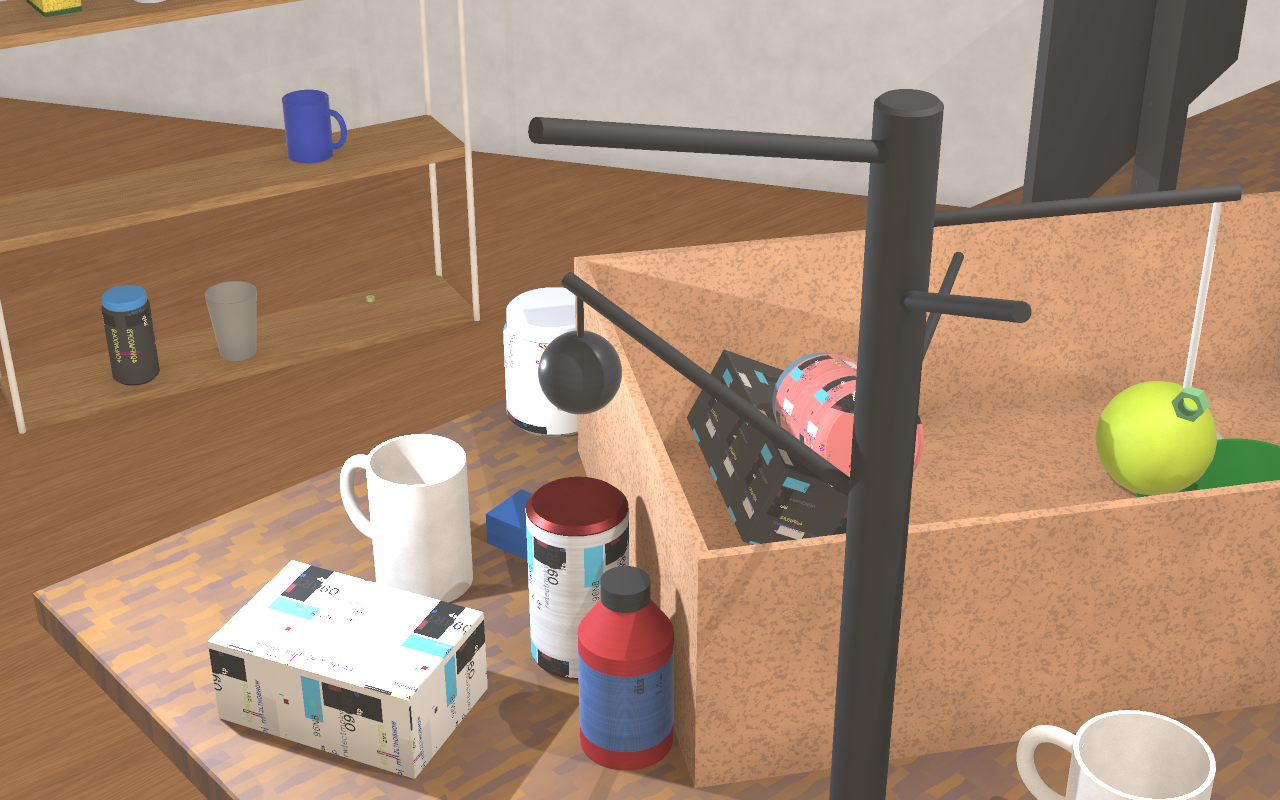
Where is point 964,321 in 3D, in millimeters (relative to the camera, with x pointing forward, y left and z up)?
(1482, -258, 62)

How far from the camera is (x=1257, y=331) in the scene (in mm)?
1547

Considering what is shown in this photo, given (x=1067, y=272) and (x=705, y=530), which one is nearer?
(x=705, y=530)

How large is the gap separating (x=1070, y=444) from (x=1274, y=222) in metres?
0.246

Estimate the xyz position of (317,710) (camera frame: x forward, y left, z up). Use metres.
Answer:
(1.151, 0.199, -0.192)

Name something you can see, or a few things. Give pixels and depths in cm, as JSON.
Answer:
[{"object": "nut", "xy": [1186, 411], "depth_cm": 81.3}, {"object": "mug", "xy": [1124, 759], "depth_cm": 108.9}]

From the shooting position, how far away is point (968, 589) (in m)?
1.104

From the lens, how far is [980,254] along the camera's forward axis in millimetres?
1454

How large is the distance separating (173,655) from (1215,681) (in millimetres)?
683

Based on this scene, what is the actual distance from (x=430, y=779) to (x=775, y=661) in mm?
227

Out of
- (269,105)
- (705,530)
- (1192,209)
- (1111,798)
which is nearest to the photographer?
(1111,798)

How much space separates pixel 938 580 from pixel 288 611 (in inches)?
16.20

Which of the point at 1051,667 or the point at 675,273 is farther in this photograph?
the point at 675,273

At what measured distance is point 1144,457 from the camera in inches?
47.20

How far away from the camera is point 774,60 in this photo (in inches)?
139.49

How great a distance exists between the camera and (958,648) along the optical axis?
1.126 metres

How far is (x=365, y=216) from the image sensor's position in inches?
139.67

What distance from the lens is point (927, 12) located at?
11.200ft
